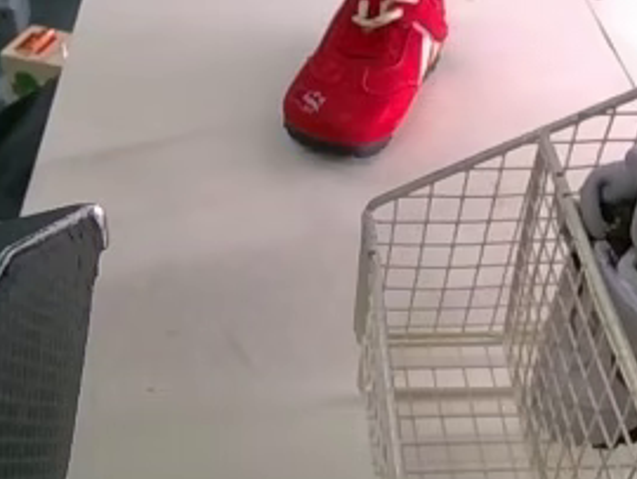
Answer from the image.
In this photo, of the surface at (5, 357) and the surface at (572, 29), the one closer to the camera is the surface at (5, 357).
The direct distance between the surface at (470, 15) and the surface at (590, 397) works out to 43.1 centimetres.
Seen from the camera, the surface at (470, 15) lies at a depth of 68.4 centimetres.
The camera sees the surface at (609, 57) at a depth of 65.2 centimetres.
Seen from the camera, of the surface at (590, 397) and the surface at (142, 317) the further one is the surface at (142, 317).
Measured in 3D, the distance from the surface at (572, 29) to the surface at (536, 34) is 2.9 centimetres.
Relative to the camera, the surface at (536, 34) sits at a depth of 67.2 centimetres.
